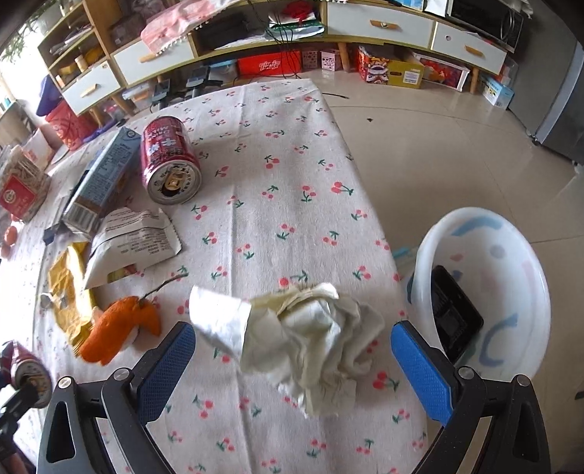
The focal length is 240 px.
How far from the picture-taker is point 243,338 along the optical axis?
0.294 feet

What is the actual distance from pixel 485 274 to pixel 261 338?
29.9 centimetres

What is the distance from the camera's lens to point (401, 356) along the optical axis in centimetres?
8.9

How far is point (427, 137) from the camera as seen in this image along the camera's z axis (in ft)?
2.185

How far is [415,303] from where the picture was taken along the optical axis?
0.492ft

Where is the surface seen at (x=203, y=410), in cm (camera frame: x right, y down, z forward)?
(-5.9, 11.2, 11.7)

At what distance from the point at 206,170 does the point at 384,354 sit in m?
0.210

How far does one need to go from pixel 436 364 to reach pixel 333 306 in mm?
52

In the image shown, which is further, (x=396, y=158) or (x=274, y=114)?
(x=396, y=158)

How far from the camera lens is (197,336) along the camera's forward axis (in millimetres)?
141

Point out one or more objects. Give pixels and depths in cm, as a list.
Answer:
- crumpled white tissue (303, 332): 10.1 cm
- white basin (497, 277): 21.4 cm

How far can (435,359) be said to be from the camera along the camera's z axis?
0.223 ft

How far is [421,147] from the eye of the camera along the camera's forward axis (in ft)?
2.108

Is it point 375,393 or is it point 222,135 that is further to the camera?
point 222,135

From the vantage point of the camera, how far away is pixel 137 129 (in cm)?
27.2

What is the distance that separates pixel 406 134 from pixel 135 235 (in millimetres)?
789

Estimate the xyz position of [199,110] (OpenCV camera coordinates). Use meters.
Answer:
(-0.119, -0.167, 0.263)

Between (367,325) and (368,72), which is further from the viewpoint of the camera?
(368,72)
